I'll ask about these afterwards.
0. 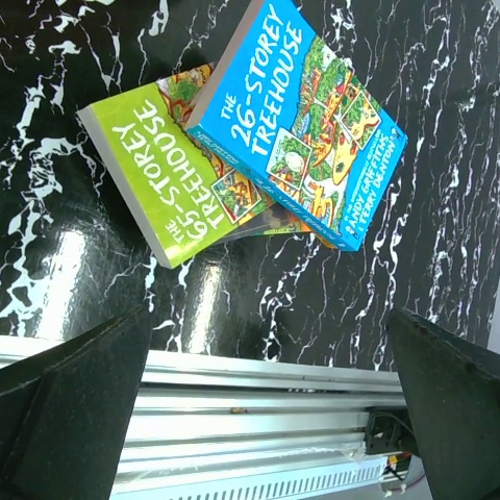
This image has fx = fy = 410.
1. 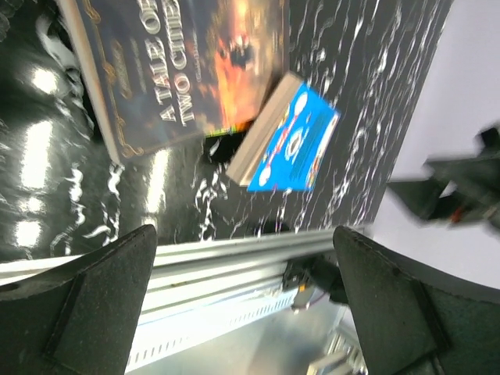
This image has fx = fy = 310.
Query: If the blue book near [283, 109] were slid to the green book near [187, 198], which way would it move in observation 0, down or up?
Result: down
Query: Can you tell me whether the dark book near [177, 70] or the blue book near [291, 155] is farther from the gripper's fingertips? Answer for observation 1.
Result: the blue book
